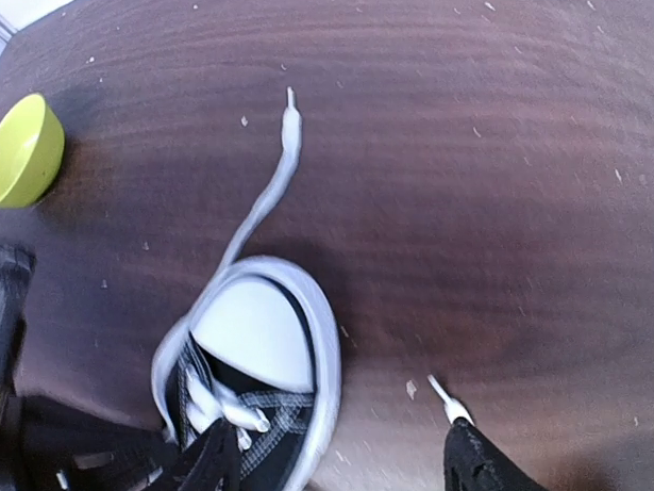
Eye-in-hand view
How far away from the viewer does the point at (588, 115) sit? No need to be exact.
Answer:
199 mm
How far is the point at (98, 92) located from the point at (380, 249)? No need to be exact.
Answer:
318 mm
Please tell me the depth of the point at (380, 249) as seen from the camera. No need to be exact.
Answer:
204 mm
